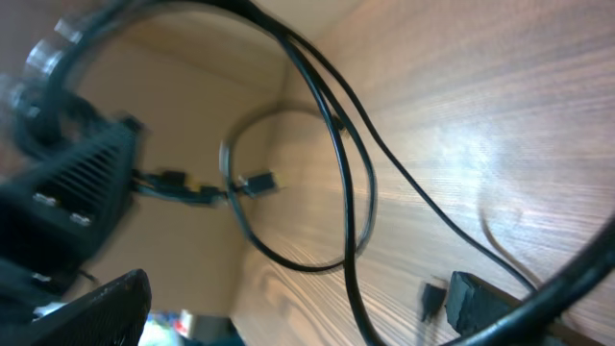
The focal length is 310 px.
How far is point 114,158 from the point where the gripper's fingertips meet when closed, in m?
0.148

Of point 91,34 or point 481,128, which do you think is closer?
point 91,34

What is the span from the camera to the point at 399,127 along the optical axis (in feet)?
1.464

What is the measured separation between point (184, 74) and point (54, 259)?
2.419ft

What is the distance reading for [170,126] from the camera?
818 millimetres

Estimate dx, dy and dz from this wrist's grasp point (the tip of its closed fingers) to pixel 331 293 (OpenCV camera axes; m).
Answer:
(0.044, 0.161, 0.408)

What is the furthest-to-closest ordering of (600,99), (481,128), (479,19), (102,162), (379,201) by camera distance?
(379,201) > (479,19) > (481,128) > (600,99) > (102,162)

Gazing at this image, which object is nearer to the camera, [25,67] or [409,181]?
[409,181]

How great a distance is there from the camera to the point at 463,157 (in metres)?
0.344

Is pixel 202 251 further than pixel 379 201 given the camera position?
Yes

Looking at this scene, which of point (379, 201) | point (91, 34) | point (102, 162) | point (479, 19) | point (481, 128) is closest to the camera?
point (91, 34)

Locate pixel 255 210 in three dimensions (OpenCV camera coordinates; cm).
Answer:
(-14.6, 11.4, 92.5)

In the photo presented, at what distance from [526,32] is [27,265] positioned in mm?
447

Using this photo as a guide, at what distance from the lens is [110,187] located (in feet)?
0.606

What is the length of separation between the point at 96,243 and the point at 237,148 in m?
0.720

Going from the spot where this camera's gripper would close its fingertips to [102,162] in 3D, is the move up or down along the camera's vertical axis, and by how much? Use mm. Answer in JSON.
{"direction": "up", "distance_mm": 41}

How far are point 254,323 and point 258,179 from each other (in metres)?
0.660

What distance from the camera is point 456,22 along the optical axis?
1.288 ft

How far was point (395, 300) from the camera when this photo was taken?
0.384 metres

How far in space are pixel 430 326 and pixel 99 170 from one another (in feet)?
1.123

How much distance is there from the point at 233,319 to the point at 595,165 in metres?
0.895

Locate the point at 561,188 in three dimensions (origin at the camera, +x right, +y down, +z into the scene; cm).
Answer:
(21.4, 1.3, 25.6)

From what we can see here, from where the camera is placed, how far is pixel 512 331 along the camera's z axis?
0.069m

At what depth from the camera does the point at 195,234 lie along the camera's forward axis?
2.803 ft

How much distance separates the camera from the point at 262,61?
91.3cm

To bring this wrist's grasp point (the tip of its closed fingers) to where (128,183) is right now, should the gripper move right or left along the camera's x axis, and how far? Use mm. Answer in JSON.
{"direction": "left", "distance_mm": 107}

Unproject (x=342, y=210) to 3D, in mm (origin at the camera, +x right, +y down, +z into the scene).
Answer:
(64, 63, 525)
